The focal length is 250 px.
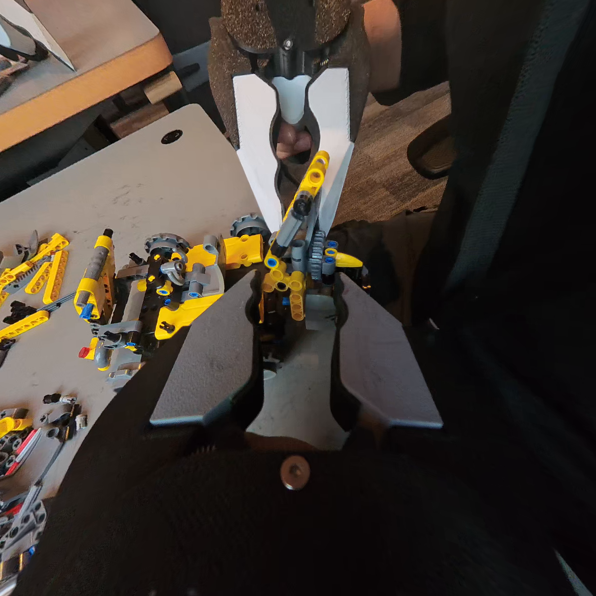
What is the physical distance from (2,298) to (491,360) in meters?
0.47

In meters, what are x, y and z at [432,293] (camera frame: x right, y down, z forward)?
(0.106, -0.003, 0.197)

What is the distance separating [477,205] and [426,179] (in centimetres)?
121.0

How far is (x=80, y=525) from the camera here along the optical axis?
46 millimetres

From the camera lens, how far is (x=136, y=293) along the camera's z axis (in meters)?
0.19

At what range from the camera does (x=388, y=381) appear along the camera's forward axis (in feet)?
0.24

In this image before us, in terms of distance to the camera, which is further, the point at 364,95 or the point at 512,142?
the point at 364,95

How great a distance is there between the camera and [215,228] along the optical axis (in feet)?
0.85

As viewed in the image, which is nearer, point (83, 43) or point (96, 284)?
point (96, 284)

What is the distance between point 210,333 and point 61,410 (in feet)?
0.63

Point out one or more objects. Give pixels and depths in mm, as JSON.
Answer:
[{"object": "worktop", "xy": [145, 180], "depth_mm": 332}]

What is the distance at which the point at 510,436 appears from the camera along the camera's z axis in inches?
6.01

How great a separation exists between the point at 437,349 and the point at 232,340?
0.17 metres

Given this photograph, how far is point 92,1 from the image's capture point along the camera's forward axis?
58.9cm

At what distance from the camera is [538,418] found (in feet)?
0.47

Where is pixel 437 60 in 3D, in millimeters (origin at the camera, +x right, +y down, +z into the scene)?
(135, -230, 242)

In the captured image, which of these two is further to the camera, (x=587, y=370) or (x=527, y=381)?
(x=527, y=381)

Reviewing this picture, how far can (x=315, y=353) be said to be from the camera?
0.574 ft
